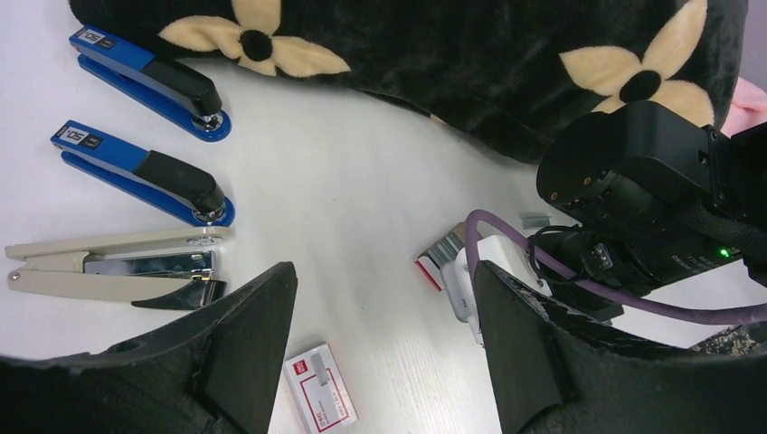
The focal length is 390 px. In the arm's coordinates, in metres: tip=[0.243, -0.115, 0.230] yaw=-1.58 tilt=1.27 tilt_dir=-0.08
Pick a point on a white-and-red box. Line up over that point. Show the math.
White-and-red box: pixel (315, 380)
Where the gripper would land: (331, 327)
Error right in the picture ~ -0.012 m
Error up in the picture ~ -0.043 m
Picture right, in the arm's axes = (cos(yaw), sin(yaw)) = (cos(-1.58), sin(-1.58)) = (-0.009, -1.000)
Picture up, in the arm's axes = (-sin(yaw), cos(yaw)) = (1.000, -0.009)
Move = error right * picture right + error up * picture up = -0.012 * (-0.009, -1.000) + (-0.043) * (1.000, -0.009) = (-0.043, 0.012) m
New position = tip + move = (0.243, -0.115) + (-0.043, 0.012) = (0.200, -0.103) m
Length of the move = sqrt((-0.043)**2 + 0.012**2) = 0.045 m
Already lined up (within 0.02 m)? 0.045 >= 0.02, so no
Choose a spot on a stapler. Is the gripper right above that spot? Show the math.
Stapler: pixel (156, 80)
Where the gripper would land: (331, 327)
Error right in the picture ~ -0.164 m
Error up in the picture ~ 0.196 m
Picture right, in the arm's axes = (cos(yaw), sin(yaw)) = (cos(-1.58), sin(-1.58)) = (-0.009, -1.000)
Picture up, in the arm's axes = (-sin(yaw), cos(yaw)) = (1.000, -0.009)
Move = error right * picture right + error up * picture up = -0.164 * (-0.009, -1.000) + 0.196 * (1.000, -0.009) = (0.197, 0.162) m
New position = tip + move = (0.243, -0.115) + (0.197, 0.162) = (0.440, 0.047) m
Length of the move = sqrt(0.197**2 + 0.162**2) = 0.255 m
Lined up (within 0.02 m)? 0.255 >= 0.02, so no
